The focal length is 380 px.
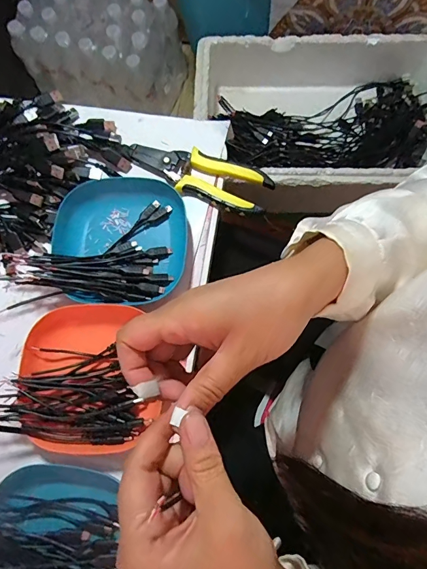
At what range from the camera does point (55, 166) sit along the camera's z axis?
425 mm

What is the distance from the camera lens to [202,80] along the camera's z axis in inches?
25.51

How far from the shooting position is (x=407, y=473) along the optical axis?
22.8 cm

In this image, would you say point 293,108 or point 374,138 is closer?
point 374,138

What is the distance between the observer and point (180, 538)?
19.1 cm

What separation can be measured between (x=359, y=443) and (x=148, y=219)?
0.302m

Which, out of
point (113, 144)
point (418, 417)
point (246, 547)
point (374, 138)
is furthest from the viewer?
point (374, 138)

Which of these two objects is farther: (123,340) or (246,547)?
(123,340)

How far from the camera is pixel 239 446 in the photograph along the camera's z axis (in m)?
0.610

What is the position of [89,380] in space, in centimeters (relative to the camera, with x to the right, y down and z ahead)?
(-12.4, 9.6, 38.6)

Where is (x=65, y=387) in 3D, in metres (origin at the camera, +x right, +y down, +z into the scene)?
(-0.145, 0.102, 0.378)

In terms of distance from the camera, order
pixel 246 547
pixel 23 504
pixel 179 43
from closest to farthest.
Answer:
pixel 246 547, pixel 23 504, pixel 179 43

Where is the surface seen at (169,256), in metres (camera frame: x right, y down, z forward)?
(-0.048, -0.030, 0.421)

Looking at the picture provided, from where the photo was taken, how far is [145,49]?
0.862 meters

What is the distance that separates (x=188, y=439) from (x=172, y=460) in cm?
2.4

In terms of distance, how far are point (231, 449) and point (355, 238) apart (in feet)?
1.521

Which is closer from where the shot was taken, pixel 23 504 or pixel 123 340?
pixel 123 340

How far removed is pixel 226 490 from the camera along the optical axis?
20.2 centimetres

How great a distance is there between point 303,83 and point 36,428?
0.735 metres

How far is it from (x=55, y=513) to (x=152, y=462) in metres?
0.220

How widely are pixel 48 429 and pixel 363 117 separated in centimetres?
72.4

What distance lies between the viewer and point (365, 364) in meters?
0.286

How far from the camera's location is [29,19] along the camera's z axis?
0.878 meters
